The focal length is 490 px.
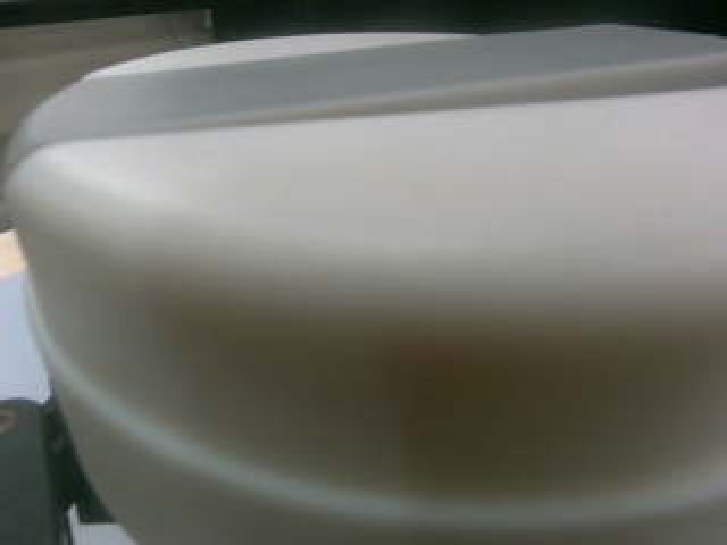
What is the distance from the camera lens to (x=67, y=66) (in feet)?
4.02

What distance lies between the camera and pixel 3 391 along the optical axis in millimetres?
205

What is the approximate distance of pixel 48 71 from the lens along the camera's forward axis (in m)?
1.20

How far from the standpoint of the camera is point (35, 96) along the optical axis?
1191 mm

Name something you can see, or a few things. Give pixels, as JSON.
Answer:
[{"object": "lid", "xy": [423, 228]}]

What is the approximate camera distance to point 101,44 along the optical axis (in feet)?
4.18

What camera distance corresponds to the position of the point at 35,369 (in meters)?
0.22
